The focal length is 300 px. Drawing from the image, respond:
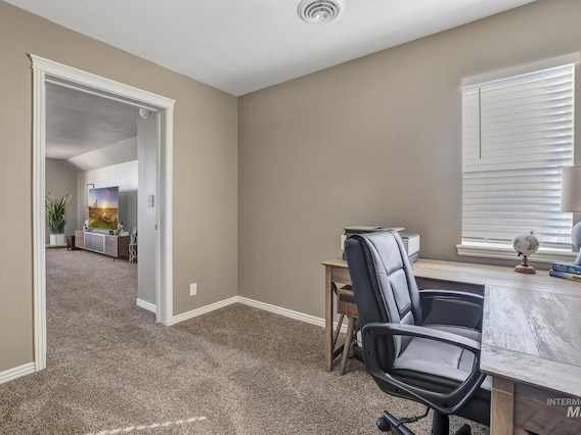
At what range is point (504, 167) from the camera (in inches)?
78.4

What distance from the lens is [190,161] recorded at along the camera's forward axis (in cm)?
300

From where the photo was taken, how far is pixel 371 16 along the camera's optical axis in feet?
6.58

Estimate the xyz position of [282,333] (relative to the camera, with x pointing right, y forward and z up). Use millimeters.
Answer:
(-69, 2645, -1041)

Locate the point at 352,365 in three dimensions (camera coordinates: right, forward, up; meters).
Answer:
(0.45, 2.12, -1.06)

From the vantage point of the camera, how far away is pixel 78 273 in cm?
507

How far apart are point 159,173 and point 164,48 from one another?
3.49 ft

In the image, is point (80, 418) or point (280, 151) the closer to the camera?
point (80, 418)

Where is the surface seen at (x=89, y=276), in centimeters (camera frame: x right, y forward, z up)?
(-328, 485, -96)

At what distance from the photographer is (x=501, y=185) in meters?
2.01

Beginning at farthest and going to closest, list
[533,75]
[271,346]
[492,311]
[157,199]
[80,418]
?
[157,199] → [271,346] → [533,75] → [80,418] → [492,311]

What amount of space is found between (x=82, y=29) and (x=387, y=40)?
2.27 m

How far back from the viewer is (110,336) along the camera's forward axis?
2580 millimetres

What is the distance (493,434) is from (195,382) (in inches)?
67.5

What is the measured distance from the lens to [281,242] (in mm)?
3103

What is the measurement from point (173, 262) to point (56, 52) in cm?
186

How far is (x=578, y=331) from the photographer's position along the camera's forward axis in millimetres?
920

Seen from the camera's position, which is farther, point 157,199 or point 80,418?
point 157,199

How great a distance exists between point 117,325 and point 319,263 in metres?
2.02

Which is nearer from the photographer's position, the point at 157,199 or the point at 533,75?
the point at 533,75

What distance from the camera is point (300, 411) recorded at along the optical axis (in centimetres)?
164

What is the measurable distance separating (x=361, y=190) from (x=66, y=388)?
249 centimetres

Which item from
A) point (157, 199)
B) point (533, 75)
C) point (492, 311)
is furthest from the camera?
point (157, 199)
